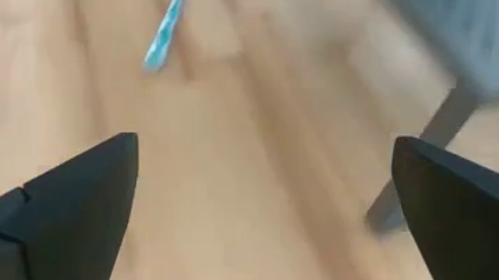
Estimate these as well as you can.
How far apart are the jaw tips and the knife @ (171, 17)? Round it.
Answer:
Around 32cm to the knife @ (171, 17).
